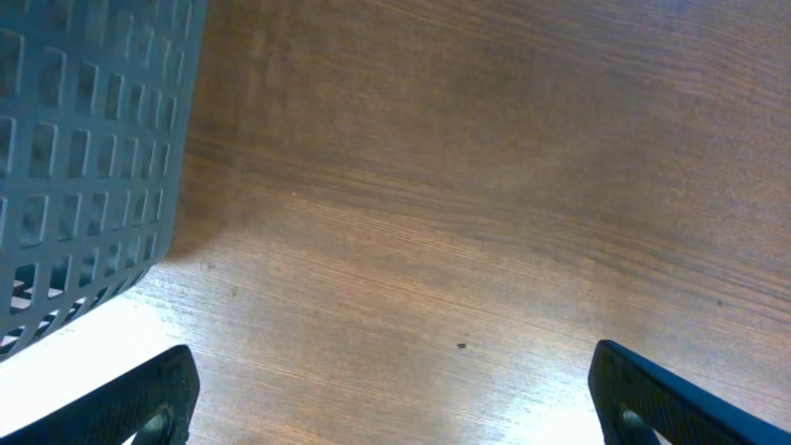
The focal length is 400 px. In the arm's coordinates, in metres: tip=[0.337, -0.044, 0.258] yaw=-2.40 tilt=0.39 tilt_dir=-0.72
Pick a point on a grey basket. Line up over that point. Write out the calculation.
Grey basket: pixel (100, 55)
Spot straight below the gripper: (408, 242)
Gap right in the picture ≈ -0.174 m
Gap up in the picture ≈ 0.118 m
Picture right, in the arm's axes = (cos(yaw), sin(yaw)) = (cos(-2.40), sin(-2.40)) = (-0.737, -0.675)
Picture up, in the arm's axes = (-sin(yaw), cos(yaw)) = (0.675, -0.737)
Move = gap right × picture right + gap up × picture up = -0.174 × (-0.737, -0.675) + 0.118 × (0.675, -0.737) = (0.208, 0.030) m
Goal = tip + move = (0.337, -0.044) + (0.208, 0.030) = (0.545, -0.014) m
Length of the move = √(0.208² + 0.030²) = 0.210 m
Already lined up (within 0.02 m)? 0.210 ≥ 0.02, so no
